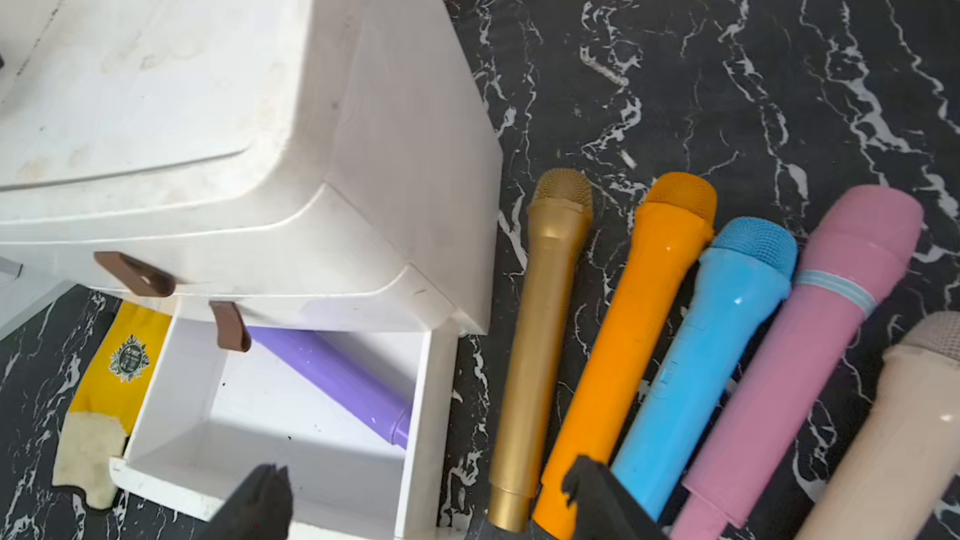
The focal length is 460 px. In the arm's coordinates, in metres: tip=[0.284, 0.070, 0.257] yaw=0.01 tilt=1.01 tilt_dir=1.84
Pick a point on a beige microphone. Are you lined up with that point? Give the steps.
Beige microphone: pixel (958, 371)
Going straight down, the gripper lands at: (583, 493)
Offset right in the image: about 0.188 m
Offset up in the image: about 0.050 m
Image right, in the arm's axes = (cos(yaw), sin(yaw)) = (cos(0.01), sin(0.01)) = (1.000, 0.010)
Image up, in the arm's axes = (-sin(yaw), cos(yaw)) = (-0.010, 1.000)
Move = offset right * image right + offset up * image up = 0.188 * (1.000, 0.010) + 0.050 * (-0.010, 1.000) = (0.188, 0.052) m
New position = tip + move = (0.284, 0.070) + (0.188, 0.052) = (0.472, 0.122) m
Distance to move = sqrt(0.188^2 + 0.052^2) = 0.195 m
Lined up (within 0.02 m)? 0.195 >= 0.02, so no
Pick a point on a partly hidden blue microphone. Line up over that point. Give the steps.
Partly hidden blue microphone: pixel (745, 266)
Going straight down, the gripper lands at: (583, 493)
Offset right in the image: about 0.114 m
Offset up in the image: about 0.111 m
Image right, in the arm's axes = (cos(yaw), sin(yaw)) = (cos(0.01), sin(0.01)) = (1.000, 0.010)
Image up, in the arm's axes = (-sin(yaw), cos(yaw)) = (-0.010, 1.000)
Move = offset right * image right + offset up * image up = 0.114 * (1.000, 0.010) + 0.111 * (-0.010, 1.000) = (0.113, 0.112) m
New position = tip + move = (0.284, 0.070) + (0.113, 0.112) = (0.397, 0.182) m
Distance to move = sqrt(0.113^2 + 0.112^2) = 0.159 m
Lined up before the move (within 0.02 m)? 0.159 >= 0.02, so no
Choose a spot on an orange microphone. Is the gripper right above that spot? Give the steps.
Orange microphone: pixel (677, 210)
Going straight down, the gripper lands at: (583, 493)
Offset right in the image: about 0.087 m
Offset up in the image: about 0.152 m
Image right, in the arm's axes = (cos(yaw), sin(yaw)) = (cos(0.01), sin(0.01)) = (1.000, 0.010)
Image up, in the arm's axes = (-sin(yaw), cos(yaw)) = (-0.010, 1.000)
Move = offset right * image right + offset up * image up = 0.087 * (1.000, 0.010) + 0.152 * (-0.010, 1.000) = (0.085, 0.153) m
New position = tip + move = (0.284, 0.070) + (0.085, 0.153) = (0.369, 0.223) m
Distance to move = sqrt(0.085^2 + 0.153^2) = 0.175 m
Lined up (within 0.02 m)? 0.175 >= 0.02, so no
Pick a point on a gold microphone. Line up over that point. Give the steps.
Gold microphone: pixel (560, 212)
Going straight down, the gripper lands at: (583, 493)
Offset right in the image: about 0.013 m (measured in the arm's xy plane; from this camera angle, the point appears left of the landing spot)
Offset up in the image: about 0.167 m
Image right, in the arm's axes = (cos(yaw), sin(yaw)) = (cos(0.01), sin(0.01)) = (1.000, 0.010)
Image up, in the arm's axes = (-sin(yaw), cos(yaw)) = (-0.010, 1.000)
Move = offset right * image right + offset up * image up = 0.013 * (1.000, 0.010) + 0.167 * (-0.010, 1.000) = (0.011, 0.167) m
New position = tip + move = (0.284, 0.070) + (0.011, 0.167) = (0.295, 0.237) m
Distance to move = sqrt(0.011^2 + 0.167^2) = 0.167 m
Lined up before the move (within 0.02 m)? 0.167 >= 0.02, so no
